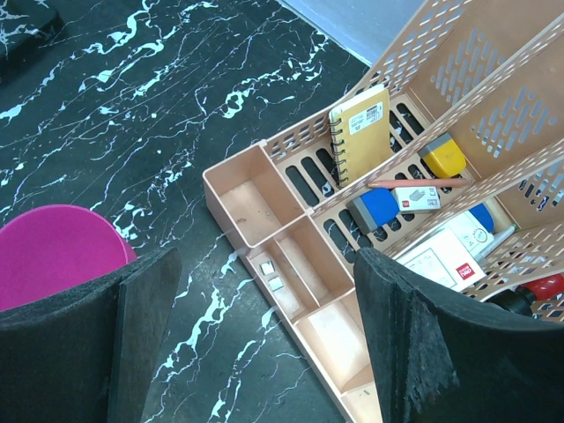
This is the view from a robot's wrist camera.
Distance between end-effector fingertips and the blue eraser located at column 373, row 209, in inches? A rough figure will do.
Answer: Approx. 11 inches.
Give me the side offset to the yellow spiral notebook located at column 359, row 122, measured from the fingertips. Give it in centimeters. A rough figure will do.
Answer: 10 centimeters to the right.
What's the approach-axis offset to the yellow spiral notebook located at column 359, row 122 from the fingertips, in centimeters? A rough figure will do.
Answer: Approx. 23 centimeters.
